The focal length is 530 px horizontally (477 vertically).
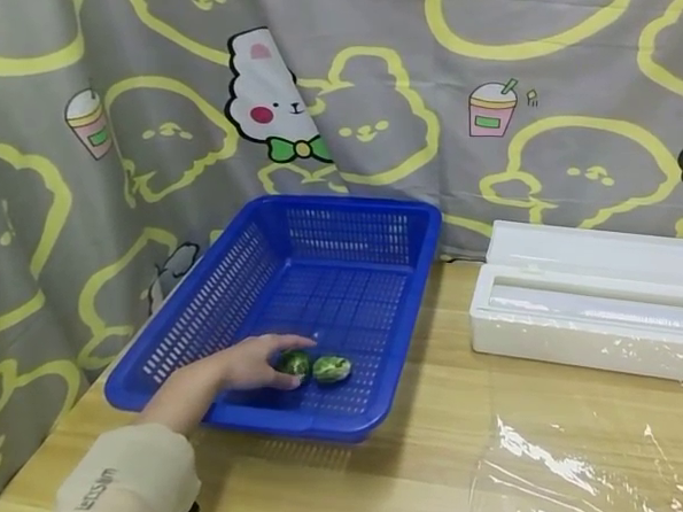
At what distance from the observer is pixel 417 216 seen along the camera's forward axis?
69.4cm

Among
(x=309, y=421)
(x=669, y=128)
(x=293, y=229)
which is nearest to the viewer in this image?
(x=309, y=421)

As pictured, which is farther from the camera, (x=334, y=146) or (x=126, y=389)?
(x=334, y=146)

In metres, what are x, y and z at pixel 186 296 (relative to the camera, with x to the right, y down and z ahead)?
(-0.164, 0.047, 0.634)

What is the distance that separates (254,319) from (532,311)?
13.72 inches

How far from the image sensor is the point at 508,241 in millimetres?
622

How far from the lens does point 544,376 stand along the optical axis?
56.7 cm

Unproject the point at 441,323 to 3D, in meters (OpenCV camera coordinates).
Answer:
(0.124, 0.093, 0.661)

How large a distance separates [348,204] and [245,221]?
0.433 feet

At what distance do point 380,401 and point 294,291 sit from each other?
0.303 metres

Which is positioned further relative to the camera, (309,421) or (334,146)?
(334,146)

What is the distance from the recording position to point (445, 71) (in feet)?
1.889

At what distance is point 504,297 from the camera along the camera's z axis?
585 millimetres

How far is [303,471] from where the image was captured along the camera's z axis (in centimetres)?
55.4

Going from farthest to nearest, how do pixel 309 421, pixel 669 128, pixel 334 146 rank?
pixel 334 146, pixel 669 128, pixel 309 421

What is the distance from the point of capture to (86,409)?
2.178ft

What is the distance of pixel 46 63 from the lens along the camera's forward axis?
55.3 cm

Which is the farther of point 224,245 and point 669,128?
point 224,245

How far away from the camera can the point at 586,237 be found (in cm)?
59.9

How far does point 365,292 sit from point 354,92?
0.285m

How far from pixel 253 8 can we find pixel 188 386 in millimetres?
423

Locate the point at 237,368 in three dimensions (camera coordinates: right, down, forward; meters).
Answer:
(-0.091, 0.112, 0.530)

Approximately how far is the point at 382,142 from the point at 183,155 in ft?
0.939
